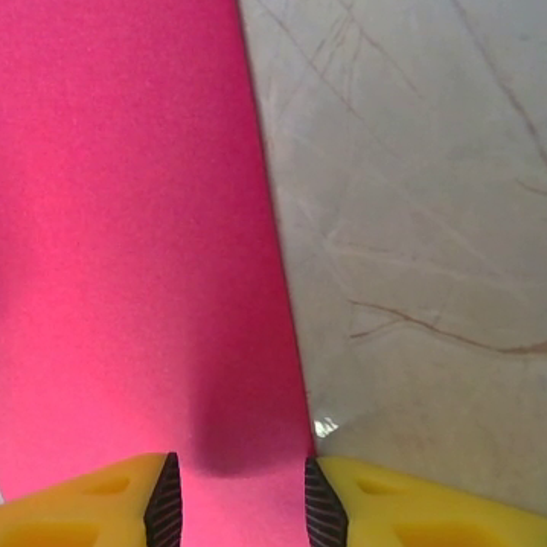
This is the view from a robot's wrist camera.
1. Forward gap along the tool axis between gripper tips and the pink paper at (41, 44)? Tell me briefly.
21 mm ahead.
2. How much lateral travel brings the tool tip in line with the pink paper? Tell me briefly.
Should be 29 mm to the left.
3. Find the gripper-frame vertical offset from the pointing axis to the pink paper. Tell me briefly.
62 mm up relative to the gripper axis.
